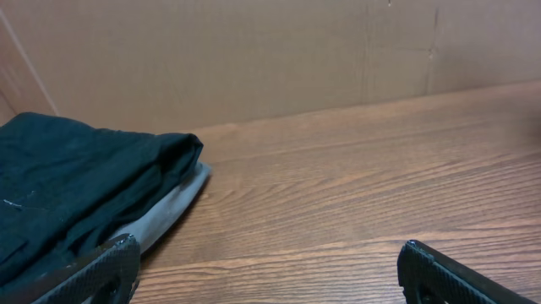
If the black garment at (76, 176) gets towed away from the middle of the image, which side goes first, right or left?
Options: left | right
left

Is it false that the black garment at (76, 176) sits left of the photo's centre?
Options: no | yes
no

